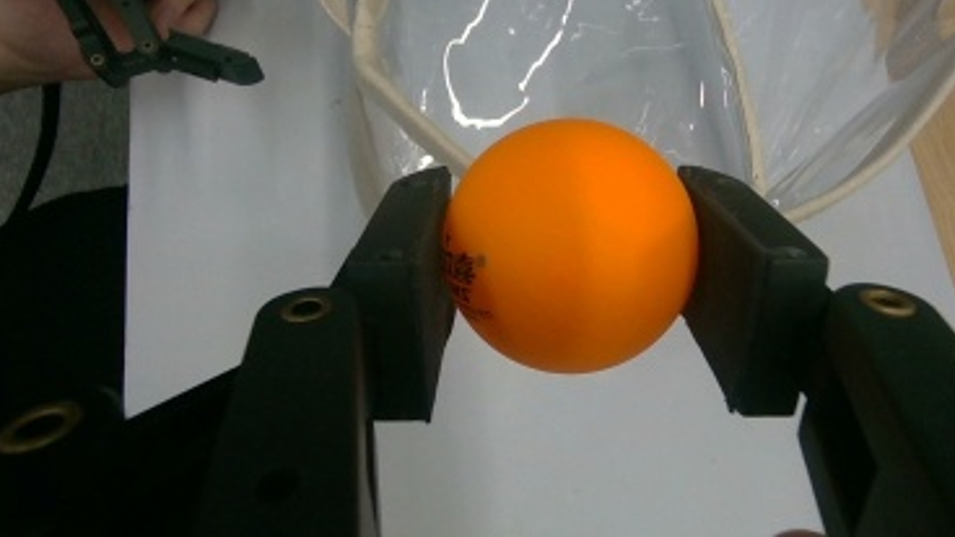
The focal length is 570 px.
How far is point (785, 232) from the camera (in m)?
0.08
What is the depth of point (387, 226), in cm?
8.6
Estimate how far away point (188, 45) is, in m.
0.27
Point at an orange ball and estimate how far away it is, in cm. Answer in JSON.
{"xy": [572, 245], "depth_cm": 8.5}
